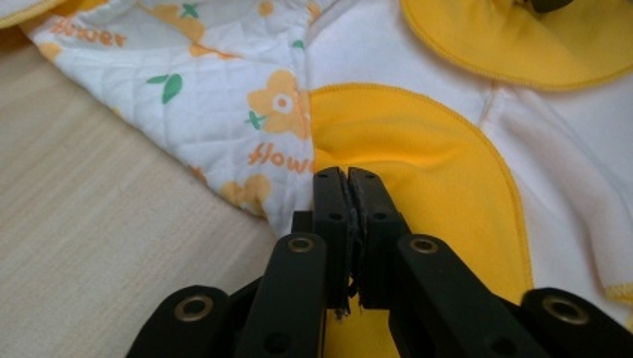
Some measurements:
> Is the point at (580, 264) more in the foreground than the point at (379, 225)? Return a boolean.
False
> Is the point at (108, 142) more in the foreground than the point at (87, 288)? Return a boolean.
False
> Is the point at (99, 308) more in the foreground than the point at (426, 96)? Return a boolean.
True
